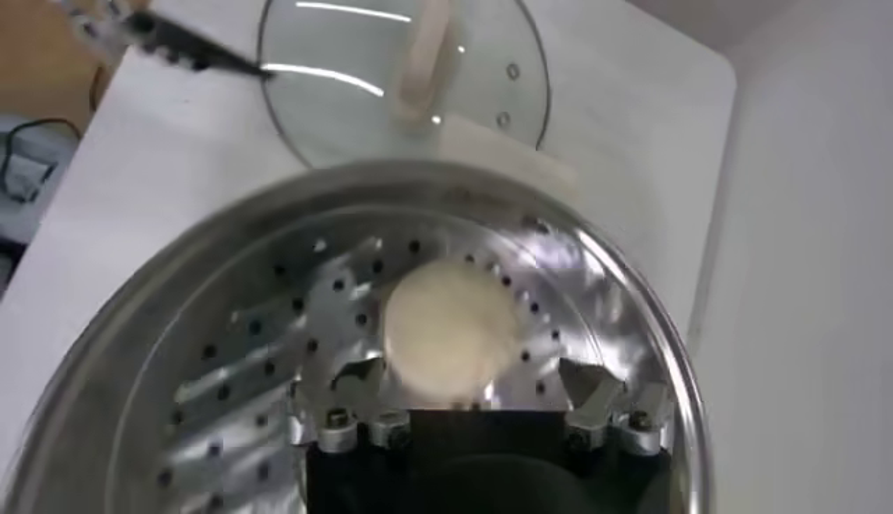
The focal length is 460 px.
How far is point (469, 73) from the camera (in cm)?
45.8
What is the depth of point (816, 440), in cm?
35.2
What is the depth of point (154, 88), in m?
0.382
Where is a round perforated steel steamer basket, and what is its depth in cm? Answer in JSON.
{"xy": [253, 349], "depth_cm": 24.5}
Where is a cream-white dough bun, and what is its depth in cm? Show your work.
Pixel: (449, 328)
Endpoints: (394, 380), (501, 281)
Size in pixels = √((501 - 394)² + (380 - 281)²) = 146 px
Actual size ≈ 7.9 cm
Depth = focal length · actual size / size in pixels = 460 · 7.9 / 146 = 24.9 cm
